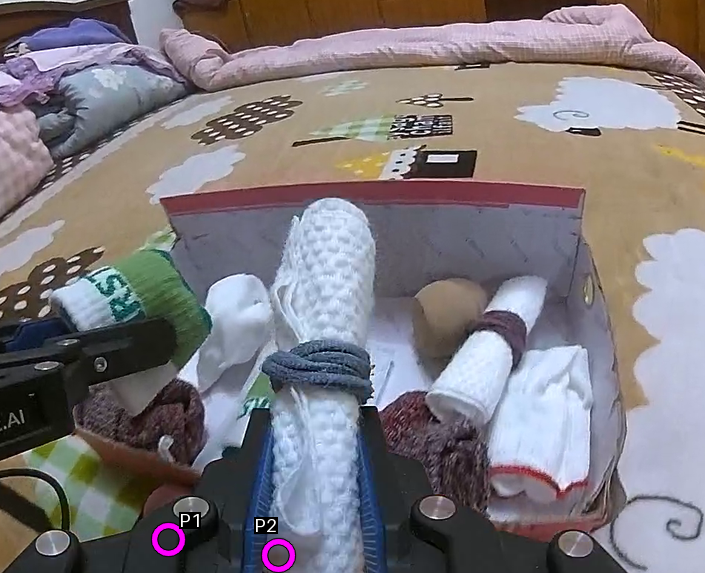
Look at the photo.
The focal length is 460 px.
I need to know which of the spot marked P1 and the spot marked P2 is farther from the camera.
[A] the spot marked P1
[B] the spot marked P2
B
